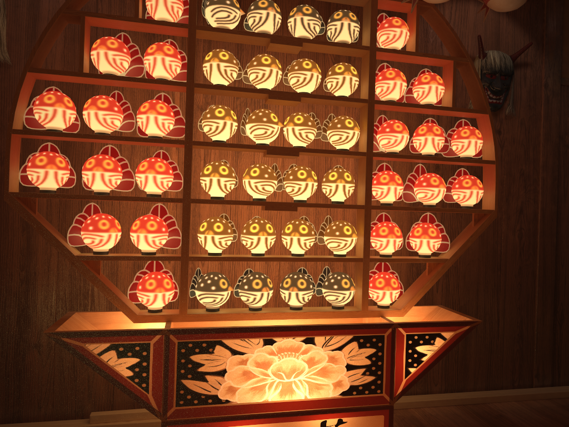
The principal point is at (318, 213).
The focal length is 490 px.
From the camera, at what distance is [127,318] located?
6.58 feet

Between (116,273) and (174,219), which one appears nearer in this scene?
(174,219)

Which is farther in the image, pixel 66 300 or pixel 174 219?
pixel 66 300

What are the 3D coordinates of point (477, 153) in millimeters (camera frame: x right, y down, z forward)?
(711, -271, 2207)

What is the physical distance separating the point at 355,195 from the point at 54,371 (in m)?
1.72

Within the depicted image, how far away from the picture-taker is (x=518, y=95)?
9.65 ft

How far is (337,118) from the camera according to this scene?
2035mm

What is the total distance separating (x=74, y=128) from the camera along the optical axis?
190 cm

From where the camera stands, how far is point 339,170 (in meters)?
2.03

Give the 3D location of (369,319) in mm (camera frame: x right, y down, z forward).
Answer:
(224, 471, 2185)

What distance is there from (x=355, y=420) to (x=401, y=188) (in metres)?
0.95

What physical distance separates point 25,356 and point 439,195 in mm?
2038

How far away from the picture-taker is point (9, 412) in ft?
7.47

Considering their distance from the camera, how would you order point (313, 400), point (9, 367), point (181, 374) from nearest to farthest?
point (181, 374) → point (313, 400) → point (9, 367)

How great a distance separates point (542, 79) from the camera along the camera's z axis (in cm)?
298

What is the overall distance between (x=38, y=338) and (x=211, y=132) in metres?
1.34

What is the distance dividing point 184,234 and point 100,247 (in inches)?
11.9

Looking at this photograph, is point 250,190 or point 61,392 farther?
point 61,392

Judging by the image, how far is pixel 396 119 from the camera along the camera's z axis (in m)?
2.75

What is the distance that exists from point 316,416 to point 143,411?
0.96m

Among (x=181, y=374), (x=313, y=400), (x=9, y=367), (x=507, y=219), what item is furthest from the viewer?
(x=507, y=219)

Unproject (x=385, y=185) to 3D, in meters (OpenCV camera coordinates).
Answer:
(0.28, -0.12, 2.06)

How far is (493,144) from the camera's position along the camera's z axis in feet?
7.20
